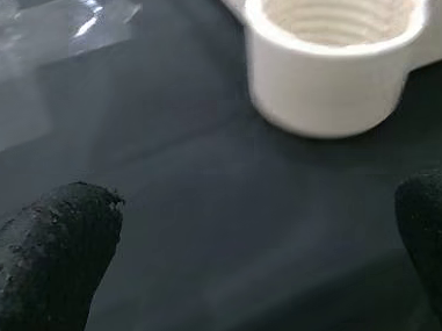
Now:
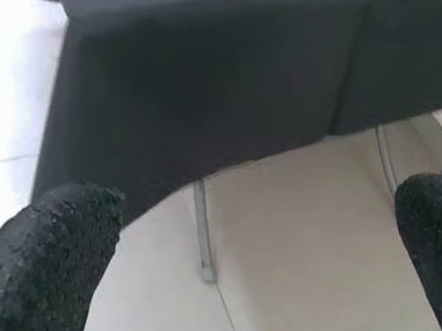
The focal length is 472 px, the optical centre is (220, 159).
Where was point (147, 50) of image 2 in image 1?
out of view
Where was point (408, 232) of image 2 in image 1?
on the gripper
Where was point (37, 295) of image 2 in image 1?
on the gripper
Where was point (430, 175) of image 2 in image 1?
on the gripper
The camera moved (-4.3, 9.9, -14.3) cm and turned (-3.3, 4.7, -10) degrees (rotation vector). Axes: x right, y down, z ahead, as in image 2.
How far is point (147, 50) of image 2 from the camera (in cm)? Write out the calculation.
Same point in image 1: out of view, so can't triangulate
Depth ≈ 27.8 cm
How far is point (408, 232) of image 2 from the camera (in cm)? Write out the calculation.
Same point in image 1: it moves with the camera, so can't triangulate
Depth ≈ 9.7 cm
